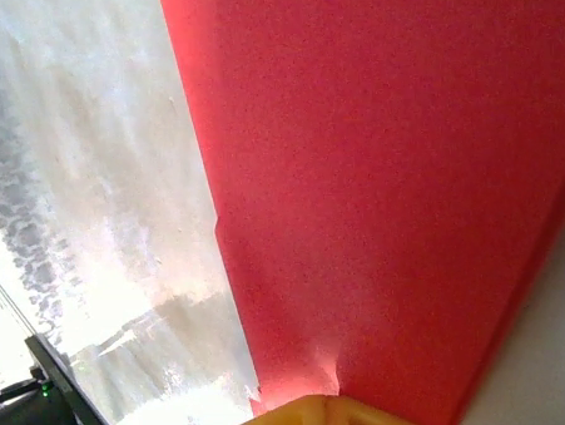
Operator: In this picture, how far from the camera is the point at (330, 157) (millimetres)? No need to be exact.
Robot: About 66 millimetres
Operator: From where this photo was taken, how far away is the paper plane at pixel (411, 154) (millimetres)? No need to be exact.
Robot: About 55 millimetres
Operator: What's the z-distance of the point at (48, 270) from the camera (millimetres)? No need to be exact.
Robot: About 283 millimetres
Operator: What distance is there between the point at (330, 157) and the point at (133, 137) (millimetres)? No need to be exact.
Robot: About 67 millimetres
Operator: depth from camera for the point at (133, 137)
(in millimetres) No need to be exact.
Robot: About 118 millimetres
